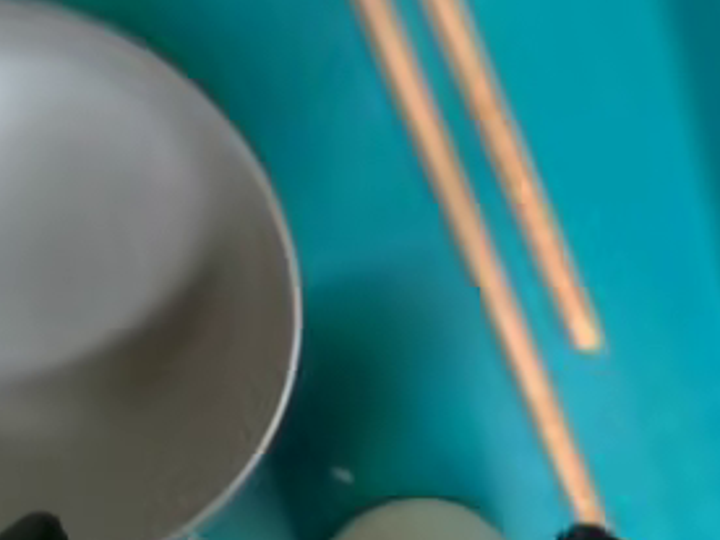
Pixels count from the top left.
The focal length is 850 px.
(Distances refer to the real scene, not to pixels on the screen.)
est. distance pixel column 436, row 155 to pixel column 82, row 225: 0.088m.
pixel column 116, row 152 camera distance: 0.198m.
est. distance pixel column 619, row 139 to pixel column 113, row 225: 0.126m.
